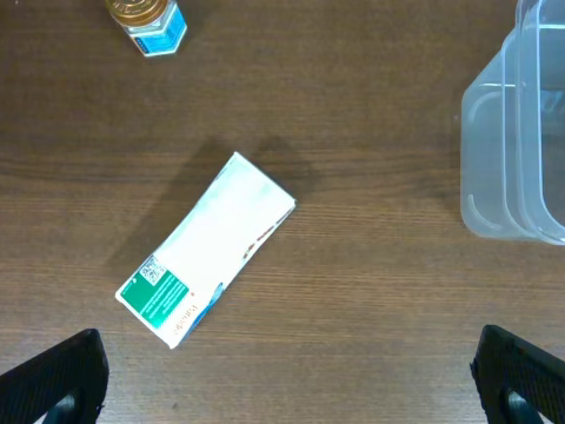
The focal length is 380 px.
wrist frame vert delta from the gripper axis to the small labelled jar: 77 millimetres up
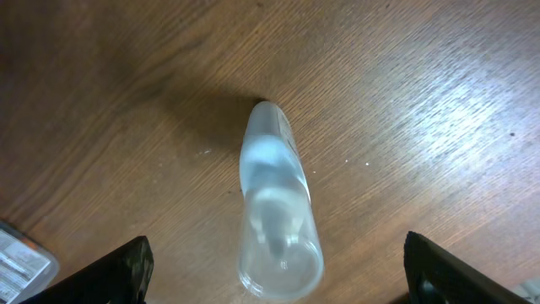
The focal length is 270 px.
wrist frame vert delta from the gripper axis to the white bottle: 15 millimetres down
